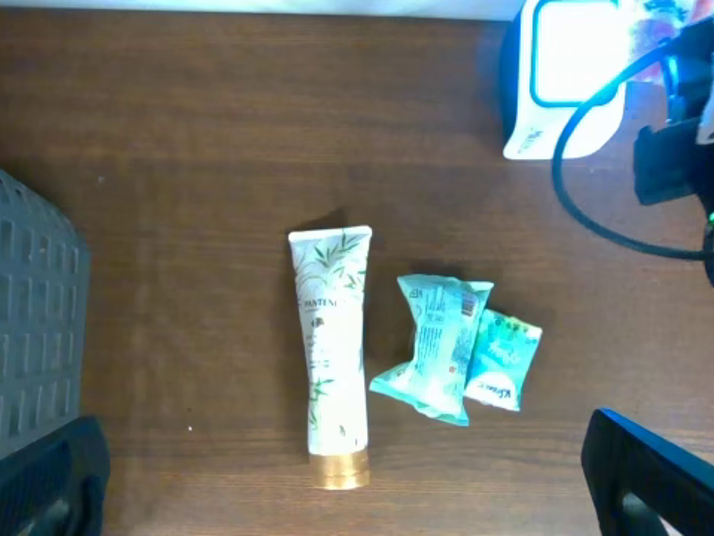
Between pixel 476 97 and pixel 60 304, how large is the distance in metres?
0.410

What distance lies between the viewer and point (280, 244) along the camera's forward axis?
17.43 inches

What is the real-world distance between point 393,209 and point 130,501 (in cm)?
34.6

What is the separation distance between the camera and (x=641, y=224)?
0.457 metres

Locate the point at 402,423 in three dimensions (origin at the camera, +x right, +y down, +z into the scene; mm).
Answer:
(40, 137, 426)

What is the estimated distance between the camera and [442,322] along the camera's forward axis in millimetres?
391

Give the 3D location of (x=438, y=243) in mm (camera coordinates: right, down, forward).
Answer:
(75, -23, 448)

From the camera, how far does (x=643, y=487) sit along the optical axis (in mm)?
78

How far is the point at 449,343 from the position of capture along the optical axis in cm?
38.8

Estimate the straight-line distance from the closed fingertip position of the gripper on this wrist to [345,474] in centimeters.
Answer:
31.0

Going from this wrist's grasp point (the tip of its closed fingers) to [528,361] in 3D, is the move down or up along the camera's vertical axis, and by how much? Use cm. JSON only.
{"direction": "down", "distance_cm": 4.3}

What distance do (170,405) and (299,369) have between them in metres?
0.118

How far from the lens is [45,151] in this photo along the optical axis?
446 millimetres

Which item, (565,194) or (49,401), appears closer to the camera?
(49,401)

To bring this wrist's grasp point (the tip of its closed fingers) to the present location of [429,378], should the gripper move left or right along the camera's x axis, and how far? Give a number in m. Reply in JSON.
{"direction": "right", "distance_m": 0.059}

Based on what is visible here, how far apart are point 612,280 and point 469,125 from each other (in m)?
0.197

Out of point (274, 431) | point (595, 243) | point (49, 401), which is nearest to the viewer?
point (49, 401)

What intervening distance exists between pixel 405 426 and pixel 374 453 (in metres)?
0.036

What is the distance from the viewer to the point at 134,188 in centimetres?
44.4

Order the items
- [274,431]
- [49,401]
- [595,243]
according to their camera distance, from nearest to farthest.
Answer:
[49,401], [274,431], [595,243]

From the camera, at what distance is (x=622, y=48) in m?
0.393

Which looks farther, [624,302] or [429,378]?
[624,302]

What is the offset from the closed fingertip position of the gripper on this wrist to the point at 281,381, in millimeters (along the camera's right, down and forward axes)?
(-64, 67, 332)

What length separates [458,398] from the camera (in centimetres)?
38.8

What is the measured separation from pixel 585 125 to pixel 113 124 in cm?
42.5

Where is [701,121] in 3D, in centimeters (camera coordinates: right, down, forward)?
(18.9, -8.1, 26.6)

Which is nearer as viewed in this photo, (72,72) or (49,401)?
(49,401)
